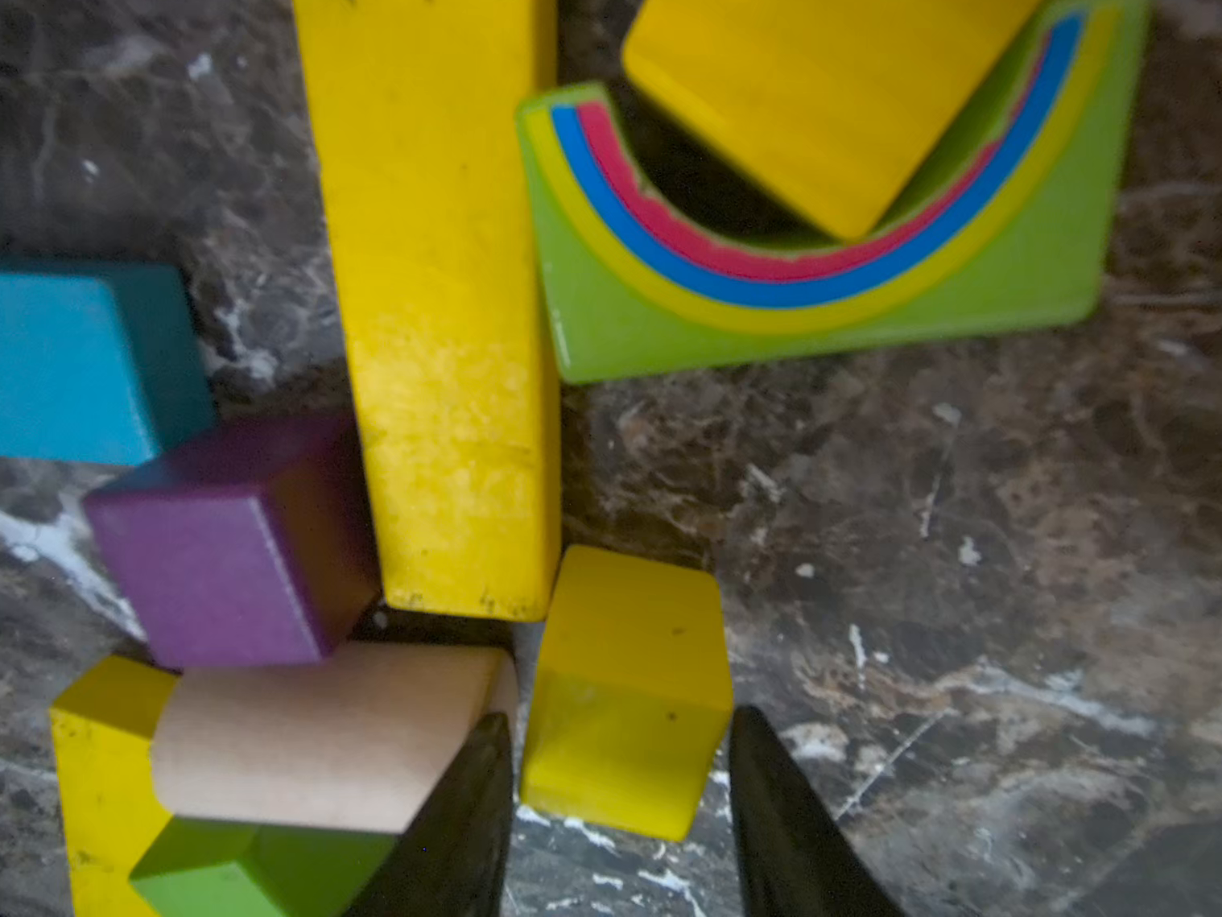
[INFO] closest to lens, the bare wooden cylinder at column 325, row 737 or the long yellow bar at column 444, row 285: long yellow bar
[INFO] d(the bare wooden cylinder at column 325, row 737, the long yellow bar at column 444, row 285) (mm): 77
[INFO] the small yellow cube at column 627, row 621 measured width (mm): 30
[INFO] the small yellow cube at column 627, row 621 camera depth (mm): 91
